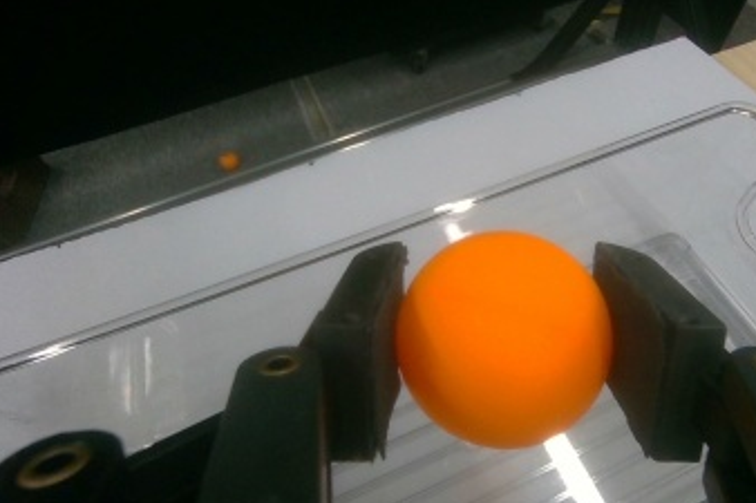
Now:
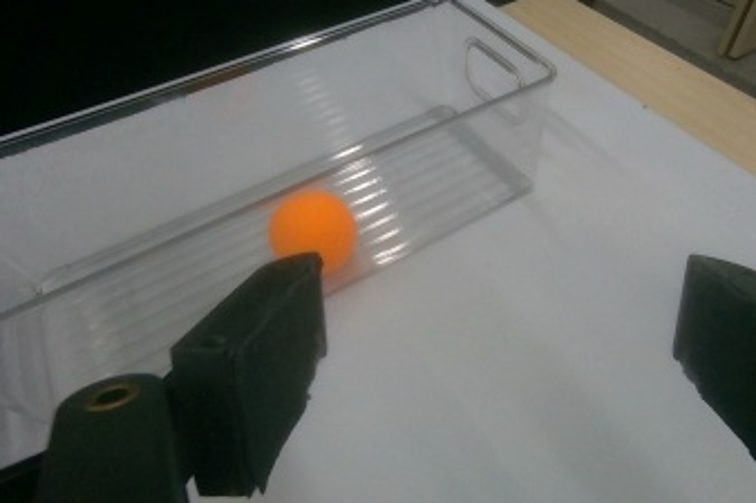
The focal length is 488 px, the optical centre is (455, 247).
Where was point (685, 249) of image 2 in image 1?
out of view
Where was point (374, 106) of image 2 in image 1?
[589, 239]
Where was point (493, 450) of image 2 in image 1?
out of view
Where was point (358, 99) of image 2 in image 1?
[573, 233]
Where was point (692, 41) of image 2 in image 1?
out of view
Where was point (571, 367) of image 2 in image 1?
out of view
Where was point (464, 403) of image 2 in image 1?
out of view
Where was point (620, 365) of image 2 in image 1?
out of view
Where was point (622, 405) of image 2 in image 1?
out of view
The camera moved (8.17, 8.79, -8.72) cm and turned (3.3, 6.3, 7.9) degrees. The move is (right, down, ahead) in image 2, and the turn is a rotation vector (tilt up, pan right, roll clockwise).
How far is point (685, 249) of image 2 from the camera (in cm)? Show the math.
In image 1: out of view, so can't triangulate
Estimated depth ~ 25.4 cm
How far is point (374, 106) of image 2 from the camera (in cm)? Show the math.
In image 1: (589, 239)
Lens distortion: small
Corrected for the turn = (589, 239) rotated by (-3.3, -6.3, -7.9) degrees = (533, 253)
Parallax in x = 533 - 374 = 159 px
Pixels from centre = 533 - 455 = 78 px
Depth = (focal length * move right - pixels from centre * move ahead) / parallax = (488 * 8.17 - 78 * (-8.72)) / 159 = (3986.96 - (-680.16)) / 159 = 4667.12 / 159 = 29.4 cm
